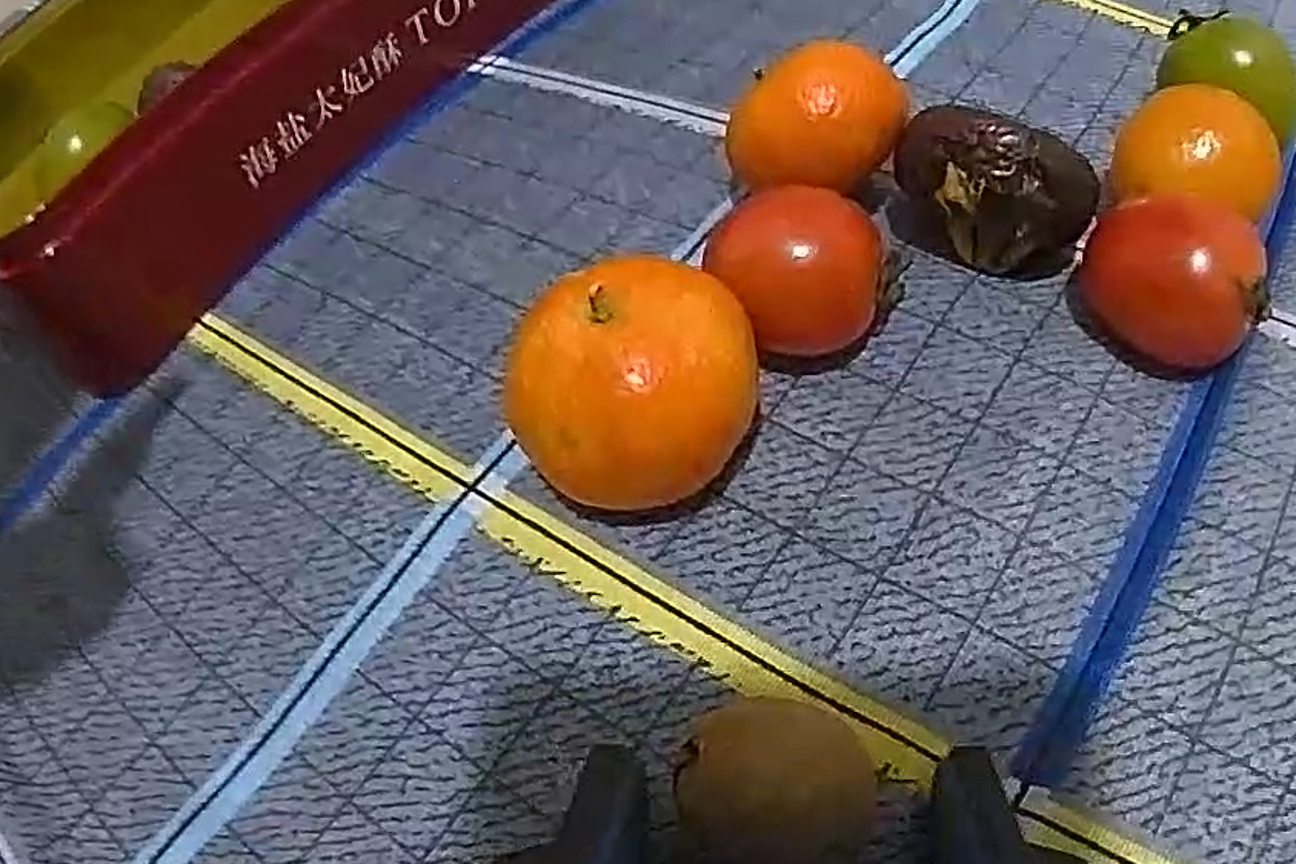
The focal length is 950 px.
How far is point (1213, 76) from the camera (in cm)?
17.6
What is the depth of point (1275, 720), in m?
0.13
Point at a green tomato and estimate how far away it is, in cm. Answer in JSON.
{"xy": [1222, 49], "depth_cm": 17.4}
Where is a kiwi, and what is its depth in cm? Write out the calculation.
Position in the image: (770, 778)
Endpoints: (682, 753), (869, 828)
Size in the image = √((869 - 682)² + (828 - 753)²) = 201 px
Physical size ≈ 2.4 cm
Depth = focal length · physical size / size in the image = 950 · 2.4 / 201 = 11.3 cm
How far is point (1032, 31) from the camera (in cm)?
23.0
